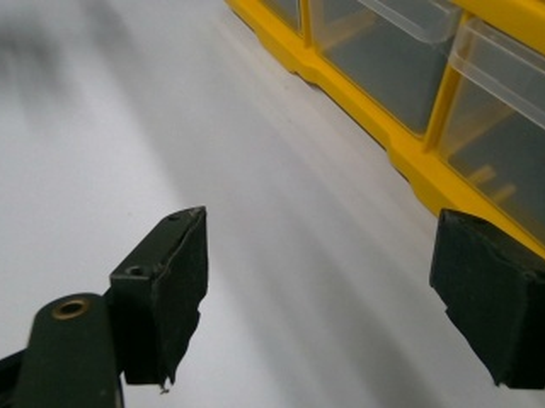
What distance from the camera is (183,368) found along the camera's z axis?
0.190 m

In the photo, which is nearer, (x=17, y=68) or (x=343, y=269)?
(x=343, y=269)

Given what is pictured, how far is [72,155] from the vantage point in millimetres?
289

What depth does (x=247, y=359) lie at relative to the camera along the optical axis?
0.188 metres

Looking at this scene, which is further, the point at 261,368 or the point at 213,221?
the point at 213,221

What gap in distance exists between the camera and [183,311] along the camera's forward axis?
3.17 inches

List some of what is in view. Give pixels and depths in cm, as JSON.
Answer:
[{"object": "bottom-row drawers", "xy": [520, 128], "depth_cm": 15.4}]

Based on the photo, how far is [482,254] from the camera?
79 mm

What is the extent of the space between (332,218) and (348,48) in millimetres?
105

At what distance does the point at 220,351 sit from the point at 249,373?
0.063 feet

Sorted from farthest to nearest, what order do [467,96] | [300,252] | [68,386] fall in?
1. [300,252]
2. [467,96]
3. [68,386]

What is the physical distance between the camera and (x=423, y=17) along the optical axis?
0.151m

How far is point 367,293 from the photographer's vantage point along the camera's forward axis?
0.641 ft

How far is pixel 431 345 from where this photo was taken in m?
0.178

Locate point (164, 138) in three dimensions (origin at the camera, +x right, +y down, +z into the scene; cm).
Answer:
(-8.1, -4.9, 28.1)

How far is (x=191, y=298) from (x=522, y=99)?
13.5 centimetres

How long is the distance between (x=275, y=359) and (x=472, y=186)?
138 millimetres

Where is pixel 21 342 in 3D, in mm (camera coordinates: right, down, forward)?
(-143, 79, 214)
